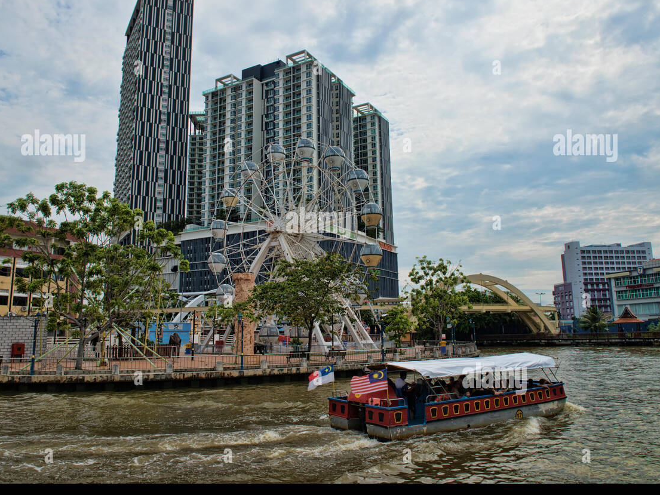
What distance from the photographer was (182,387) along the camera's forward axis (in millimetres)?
28460

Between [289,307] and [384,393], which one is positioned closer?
[384,393]

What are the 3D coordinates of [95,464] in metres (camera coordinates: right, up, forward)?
(-6.27, -5.79, 12.54)

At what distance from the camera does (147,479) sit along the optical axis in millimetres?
11368

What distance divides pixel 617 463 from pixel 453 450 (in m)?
4.42

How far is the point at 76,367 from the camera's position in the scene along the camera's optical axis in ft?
91.5

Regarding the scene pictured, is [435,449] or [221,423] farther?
[221,423]

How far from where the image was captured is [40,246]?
2981 cm

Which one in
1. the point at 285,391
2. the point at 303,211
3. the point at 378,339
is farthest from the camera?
the point at 378,339

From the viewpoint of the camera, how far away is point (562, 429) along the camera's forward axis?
17.6m

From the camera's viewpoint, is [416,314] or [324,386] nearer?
[324,386]

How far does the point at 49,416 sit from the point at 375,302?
176 feet

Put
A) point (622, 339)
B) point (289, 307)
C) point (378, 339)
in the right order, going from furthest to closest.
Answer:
point (622, 339) > point (378, 339) > point (289, 307)

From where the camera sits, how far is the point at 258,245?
46.7 meters

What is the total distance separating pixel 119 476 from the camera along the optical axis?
11.5m

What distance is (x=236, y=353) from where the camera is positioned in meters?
38.8

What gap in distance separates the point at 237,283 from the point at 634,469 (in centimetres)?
3164

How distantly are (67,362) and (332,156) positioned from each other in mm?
28702

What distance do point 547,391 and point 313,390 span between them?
1279cm

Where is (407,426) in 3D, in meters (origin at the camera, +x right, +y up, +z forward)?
(2.52, -5.87, 15.64)

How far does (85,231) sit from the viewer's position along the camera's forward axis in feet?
97.8

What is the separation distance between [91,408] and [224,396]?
6.59 metres
